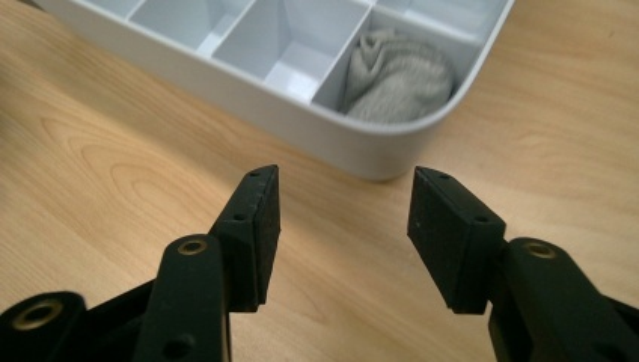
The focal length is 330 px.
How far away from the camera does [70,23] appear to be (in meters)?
0.231

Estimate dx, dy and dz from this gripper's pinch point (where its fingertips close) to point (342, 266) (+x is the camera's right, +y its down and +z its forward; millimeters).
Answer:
(5, 42, 74)

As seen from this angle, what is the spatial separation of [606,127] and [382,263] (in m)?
0.161

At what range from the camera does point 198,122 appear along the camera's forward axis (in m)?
0.226

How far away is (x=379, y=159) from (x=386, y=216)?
0.160ft

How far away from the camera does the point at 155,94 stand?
0.779ft

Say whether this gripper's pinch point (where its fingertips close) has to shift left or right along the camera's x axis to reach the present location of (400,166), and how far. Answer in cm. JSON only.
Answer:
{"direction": "right", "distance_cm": 3.4}

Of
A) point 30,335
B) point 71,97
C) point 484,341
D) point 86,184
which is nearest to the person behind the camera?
point 30,335

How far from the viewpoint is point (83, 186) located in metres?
0.220

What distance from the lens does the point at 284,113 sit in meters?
0.153

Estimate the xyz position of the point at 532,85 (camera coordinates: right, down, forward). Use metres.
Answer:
(0.139, -0.062, 0.211)

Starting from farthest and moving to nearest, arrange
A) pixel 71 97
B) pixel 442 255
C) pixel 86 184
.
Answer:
pixel 71 97 → pixel 86 184 → pixel 442 255

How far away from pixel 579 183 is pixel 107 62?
1.096 ft

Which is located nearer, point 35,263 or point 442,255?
point 442,255

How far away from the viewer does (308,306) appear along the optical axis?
181 millimetres

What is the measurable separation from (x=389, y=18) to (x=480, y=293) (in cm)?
14.8

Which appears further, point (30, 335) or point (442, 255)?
point (442, 255)

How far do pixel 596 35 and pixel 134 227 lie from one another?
0.328m

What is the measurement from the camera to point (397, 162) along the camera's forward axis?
0.163 m

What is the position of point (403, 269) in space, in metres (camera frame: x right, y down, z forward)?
(0.047, 0.049, 0.182)

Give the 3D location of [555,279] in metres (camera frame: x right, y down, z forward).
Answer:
(0.044, 0.018, 0.060)

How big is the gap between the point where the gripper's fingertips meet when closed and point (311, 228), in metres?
0.086

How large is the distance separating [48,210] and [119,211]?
51 millimetres

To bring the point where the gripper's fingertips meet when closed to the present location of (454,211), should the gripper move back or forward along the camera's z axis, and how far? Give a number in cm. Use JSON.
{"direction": "back", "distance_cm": 3.4}

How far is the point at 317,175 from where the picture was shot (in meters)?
0.205

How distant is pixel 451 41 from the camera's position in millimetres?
165

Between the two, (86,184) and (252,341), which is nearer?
(252,341)
